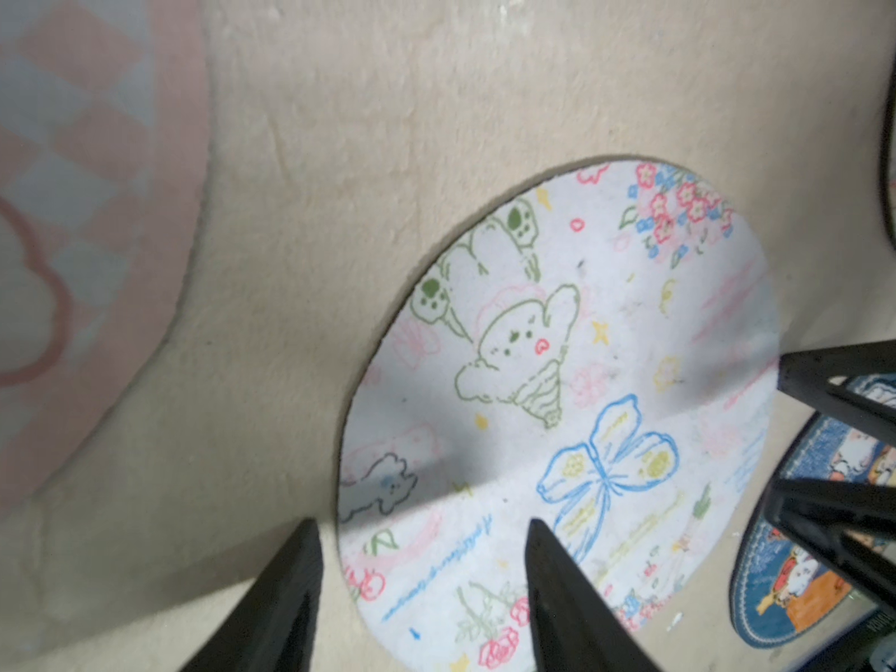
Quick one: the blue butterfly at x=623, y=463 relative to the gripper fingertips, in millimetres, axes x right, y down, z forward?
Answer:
(64, -6, 35)
